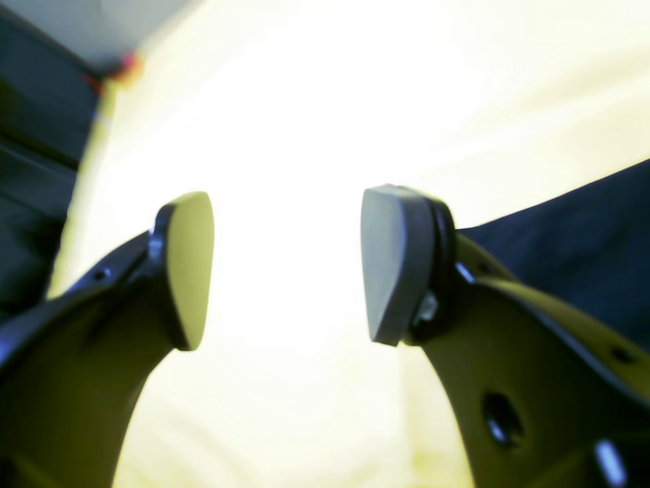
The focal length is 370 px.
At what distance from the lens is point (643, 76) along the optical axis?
0.210m

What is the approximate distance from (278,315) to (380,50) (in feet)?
0.830

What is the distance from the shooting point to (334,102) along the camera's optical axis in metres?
0.353

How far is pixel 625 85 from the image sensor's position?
213mm

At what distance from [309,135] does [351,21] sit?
5.24 inches

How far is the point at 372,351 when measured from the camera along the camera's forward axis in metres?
0.241

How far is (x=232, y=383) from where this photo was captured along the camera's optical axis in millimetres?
299

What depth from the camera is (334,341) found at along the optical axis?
26.0 centimetres

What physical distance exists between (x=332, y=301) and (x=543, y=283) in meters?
0.131

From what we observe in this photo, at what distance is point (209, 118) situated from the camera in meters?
0.503

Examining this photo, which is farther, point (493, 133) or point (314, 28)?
point (314, 28)

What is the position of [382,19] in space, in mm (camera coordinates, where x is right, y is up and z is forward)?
(53, 212, 354)

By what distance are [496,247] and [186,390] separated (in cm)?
28.2

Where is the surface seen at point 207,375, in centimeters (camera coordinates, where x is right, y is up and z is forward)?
(-10.5, -11.8, 32.0)

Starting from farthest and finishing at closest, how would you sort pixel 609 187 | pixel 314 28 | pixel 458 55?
1. pixel 314 28
2. pixel 458 55
3. pixel 609 187

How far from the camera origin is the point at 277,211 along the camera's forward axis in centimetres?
34.6

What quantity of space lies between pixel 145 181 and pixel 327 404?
46.9 centimetres

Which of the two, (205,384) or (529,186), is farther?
(205,384)

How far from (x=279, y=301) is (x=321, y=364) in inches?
2.65

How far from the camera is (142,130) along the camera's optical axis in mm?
646

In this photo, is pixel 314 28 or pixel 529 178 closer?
pixel 529 178

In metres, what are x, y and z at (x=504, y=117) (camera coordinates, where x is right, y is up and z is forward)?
(0.115, 0.081, 0.247)

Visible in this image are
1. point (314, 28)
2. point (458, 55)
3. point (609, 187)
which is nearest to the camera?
point (609, 187)
